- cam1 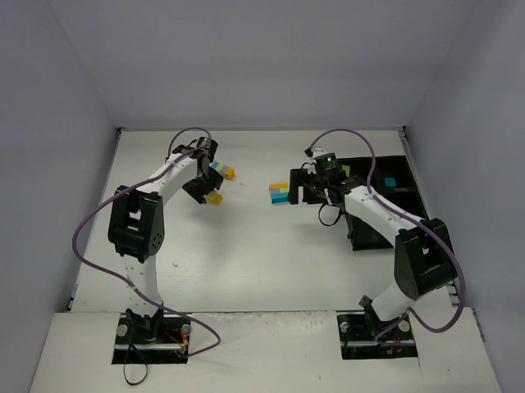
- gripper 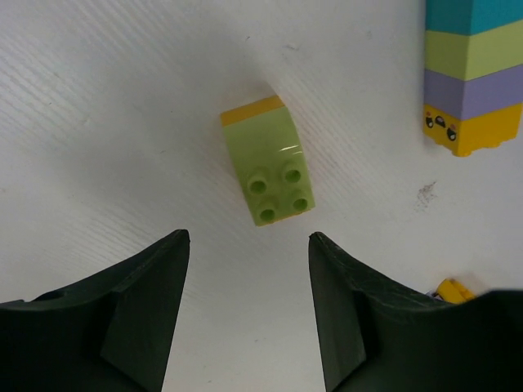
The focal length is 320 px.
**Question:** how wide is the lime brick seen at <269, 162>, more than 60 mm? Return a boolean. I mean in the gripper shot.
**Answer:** false

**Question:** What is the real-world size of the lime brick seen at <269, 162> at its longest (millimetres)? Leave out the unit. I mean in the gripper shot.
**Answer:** 59

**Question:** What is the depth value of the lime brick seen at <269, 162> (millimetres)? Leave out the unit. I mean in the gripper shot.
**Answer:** 142

